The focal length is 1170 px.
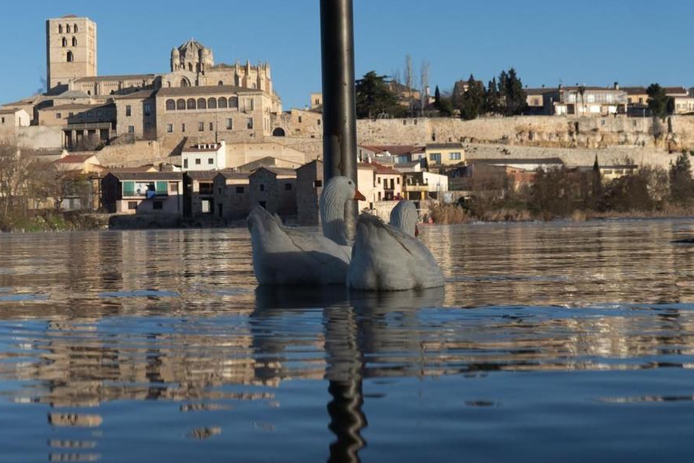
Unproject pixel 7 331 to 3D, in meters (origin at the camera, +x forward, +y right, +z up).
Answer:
(8.65, -2.53, -0.76)

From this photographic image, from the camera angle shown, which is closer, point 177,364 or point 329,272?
point 177,364

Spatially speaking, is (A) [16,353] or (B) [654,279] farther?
(B) [654,279]

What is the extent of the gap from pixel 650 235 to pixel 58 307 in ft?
106

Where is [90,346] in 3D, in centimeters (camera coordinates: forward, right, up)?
(747, -164, -74)

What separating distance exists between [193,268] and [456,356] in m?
14.9

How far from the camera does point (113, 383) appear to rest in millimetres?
5632

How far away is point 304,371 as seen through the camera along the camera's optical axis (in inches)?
238

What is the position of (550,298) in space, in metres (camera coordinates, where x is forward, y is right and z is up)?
(11.70, 1.93, -0.62)

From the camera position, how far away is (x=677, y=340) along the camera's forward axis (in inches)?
300

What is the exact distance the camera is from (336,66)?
44.1 ft

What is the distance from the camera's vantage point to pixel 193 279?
16817 mm

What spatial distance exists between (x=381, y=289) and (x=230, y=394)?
655 cm

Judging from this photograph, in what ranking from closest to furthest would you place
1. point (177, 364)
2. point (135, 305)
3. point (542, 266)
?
1. point (177, 364)
2. point (135, 305)
3. point (542, 266)

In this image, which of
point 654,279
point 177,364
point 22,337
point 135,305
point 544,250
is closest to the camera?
point 177,364

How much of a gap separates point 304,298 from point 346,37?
3159mm

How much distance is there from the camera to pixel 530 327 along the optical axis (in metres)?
8.62

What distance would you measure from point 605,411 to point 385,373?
1395 millimetres

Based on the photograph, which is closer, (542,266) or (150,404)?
(150,404)

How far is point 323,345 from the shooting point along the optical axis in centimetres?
733

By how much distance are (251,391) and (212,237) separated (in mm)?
48561

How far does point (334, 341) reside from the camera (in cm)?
758

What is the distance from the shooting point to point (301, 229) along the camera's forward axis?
13597mm
